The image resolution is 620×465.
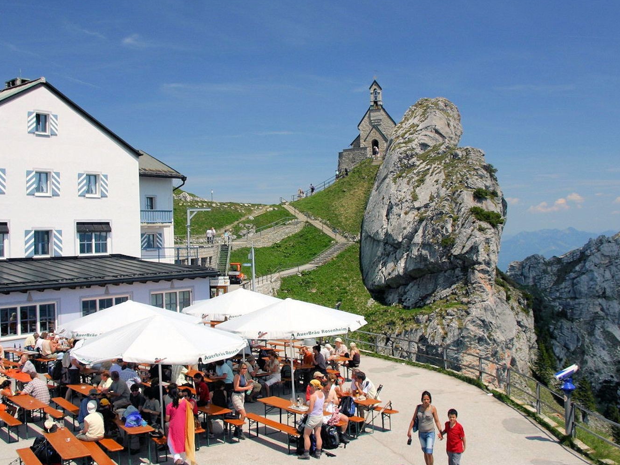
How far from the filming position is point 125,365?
1487cm

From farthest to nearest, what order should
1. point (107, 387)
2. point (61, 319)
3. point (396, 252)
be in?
point (396, 252), point (61, 319), point (107, 387)

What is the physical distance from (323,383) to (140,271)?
16.5 m

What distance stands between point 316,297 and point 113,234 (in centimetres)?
1959

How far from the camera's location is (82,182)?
2932 cm

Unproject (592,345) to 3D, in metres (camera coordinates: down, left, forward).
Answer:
(10.62, -26.54, 54.43)

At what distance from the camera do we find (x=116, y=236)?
30905mm

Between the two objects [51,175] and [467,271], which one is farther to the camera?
[467,271]

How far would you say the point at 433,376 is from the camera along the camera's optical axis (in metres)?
20.8

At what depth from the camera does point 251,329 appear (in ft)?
49.4

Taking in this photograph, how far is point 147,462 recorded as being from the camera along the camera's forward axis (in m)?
11.9

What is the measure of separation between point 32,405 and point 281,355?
11.2 m

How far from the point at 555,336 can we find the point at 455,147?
1902cm

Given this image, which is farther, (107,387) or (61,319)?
(61,319)

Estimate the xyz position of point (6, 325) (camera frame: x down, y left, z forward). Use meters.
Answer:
(3.76, 12.23, 22.31)

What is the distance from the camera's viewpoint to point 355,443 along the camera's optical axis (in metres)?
13.6

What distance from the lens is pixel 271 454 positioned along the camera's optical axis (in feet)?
41.4

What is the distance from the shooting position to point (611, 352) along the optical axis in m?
55.8

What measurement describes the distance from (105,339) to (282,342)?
462 inches

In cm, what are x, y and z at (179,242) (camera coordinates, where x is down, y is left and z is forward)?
(101, 1276, 5427)

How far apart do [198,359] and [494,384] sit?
21789mm

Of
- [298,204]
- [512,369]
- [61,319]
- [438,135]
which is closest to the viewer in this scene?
[512,369]

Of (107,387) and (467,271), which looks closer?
(107,387)
